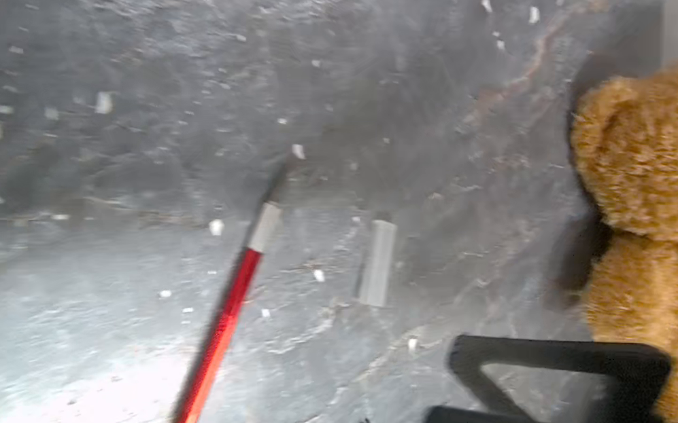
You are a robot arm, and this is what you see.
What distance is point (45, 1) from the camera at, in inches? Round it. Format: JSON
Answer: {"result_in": 5}
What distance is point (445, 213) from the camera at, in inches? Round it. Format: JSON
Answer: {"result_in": 11}
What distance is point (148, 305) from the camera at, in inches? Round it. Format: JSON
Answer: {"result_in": 7}
